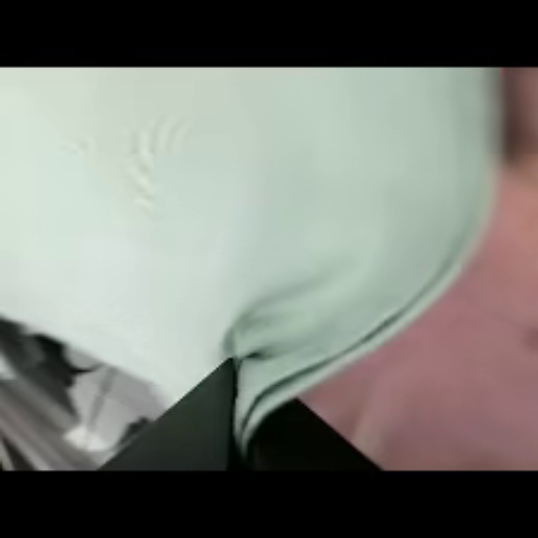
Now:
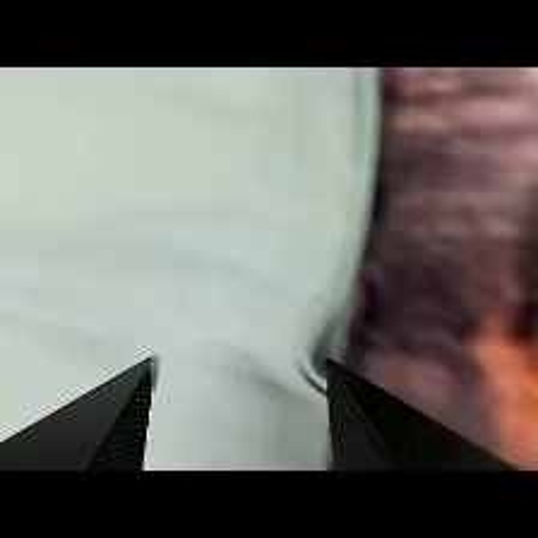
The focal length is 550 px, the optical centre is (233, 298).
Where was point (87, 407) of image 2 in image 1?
on the gripper
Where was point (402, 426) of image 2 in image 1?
on the gripper
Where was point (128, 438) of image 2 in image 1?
on the gripper
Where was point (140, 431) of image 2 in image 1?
on the gripper
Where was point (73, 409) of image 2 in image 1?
on the gripper
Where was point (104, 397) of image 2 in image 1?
on the gripper
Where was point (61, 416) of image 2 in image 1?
on the gripper
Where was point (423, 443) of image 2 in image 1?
on the gripper
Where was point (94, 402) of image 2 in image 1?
on the gripper
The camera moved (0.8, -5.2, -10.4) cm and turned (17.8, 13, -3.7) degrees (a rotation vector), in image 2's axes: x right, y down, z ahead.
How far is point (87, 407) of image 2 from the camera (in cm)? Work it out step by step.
Match in image 1: it moves with the camera, so can't triangulate
Estimated depth ≈ 15.1 cm
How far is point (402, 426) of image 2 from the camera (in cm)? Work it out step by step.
Match in image 1: it moves with the camera, so can't triangulate
Estimated depth ≈ 14.1 cm
